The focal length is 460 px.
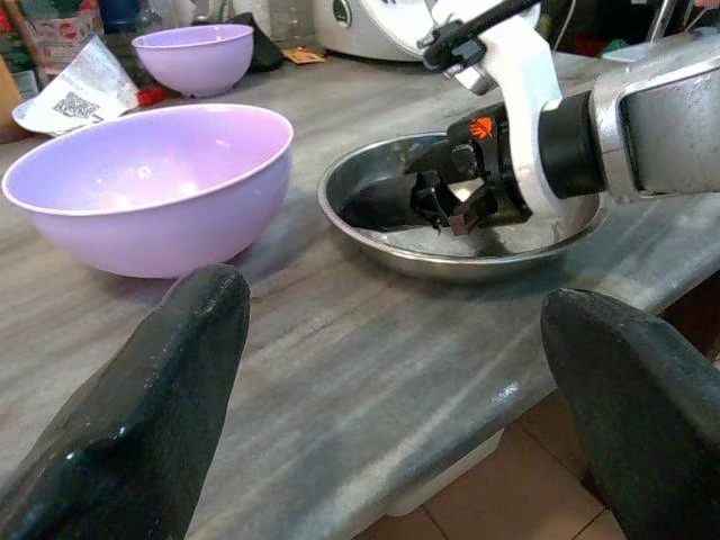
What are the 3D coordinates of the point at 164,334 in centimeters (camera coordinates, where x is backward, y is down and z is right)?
(-6.9, 1.0, -3.0)

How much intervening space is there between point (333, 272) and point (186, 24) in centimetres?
54.5

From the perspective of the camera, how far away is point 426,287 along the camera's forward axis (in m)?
0.233

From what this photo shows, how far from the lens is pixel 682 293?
0.752 feet

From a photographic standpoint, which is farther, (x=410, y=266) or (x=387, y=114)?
(x=387, y=114)

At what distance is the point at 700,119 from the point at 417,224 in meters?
0.133

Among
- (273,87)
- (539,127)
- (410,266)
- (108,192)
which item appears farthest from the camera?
(273,87)

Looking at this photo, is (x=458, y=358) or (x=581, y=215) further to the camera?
(x=581, y=215)

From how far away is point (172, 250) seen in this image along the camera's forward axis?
209mm

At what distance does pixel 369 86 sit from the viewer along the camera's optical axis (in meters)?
0.541

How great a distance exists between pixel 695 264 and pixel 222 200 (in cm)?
24.1

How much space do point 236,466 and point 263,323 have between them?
7.3 cm

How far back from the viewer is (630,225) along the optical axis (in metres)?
0.269

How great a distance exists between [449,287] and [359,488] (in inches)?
4.38

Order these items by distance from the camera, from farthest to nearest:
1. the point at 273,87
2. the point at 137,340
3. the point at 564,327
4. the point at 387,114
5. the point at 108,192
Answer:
1. the point at 273,87
2. the point at 387,114
3. the point at 108,192
4. the point at 564,327
5. the point at 137,340

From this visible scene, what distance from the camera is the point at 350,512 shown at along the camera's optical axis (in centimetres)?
14.9

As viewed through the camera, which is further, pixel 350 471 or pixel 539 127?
pixel 539 127

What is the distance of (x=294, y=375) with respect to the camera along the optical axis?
0.631ft

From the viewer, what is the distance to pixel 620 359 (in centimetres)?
7.3

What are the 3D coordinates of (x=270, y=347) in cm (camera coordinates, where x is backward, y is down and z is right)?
(-20.6, 3.5, -4.3)

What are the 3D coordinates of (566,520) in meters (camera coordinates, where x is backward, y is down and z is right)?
(-0.816, 0.453, 0.361)

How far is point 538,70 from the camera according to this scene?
0.192 m
